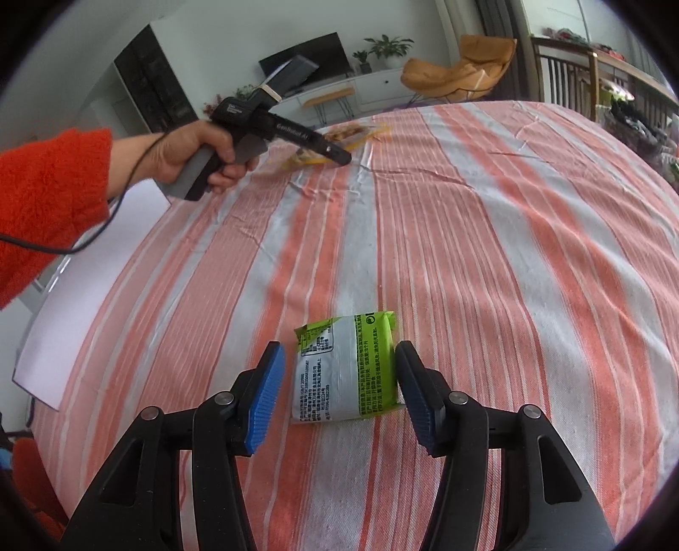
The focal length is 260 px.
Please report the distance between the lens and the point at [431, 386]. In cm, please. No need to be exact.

8 cm

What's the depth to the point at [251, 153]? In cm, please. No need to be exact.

27 cm

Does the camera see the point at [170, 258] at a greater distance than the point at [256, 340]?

yes

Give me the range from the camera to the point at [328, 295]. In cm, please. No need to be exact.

16 cm

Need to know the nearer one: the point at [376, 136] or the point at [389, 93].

the point at [376, 136]

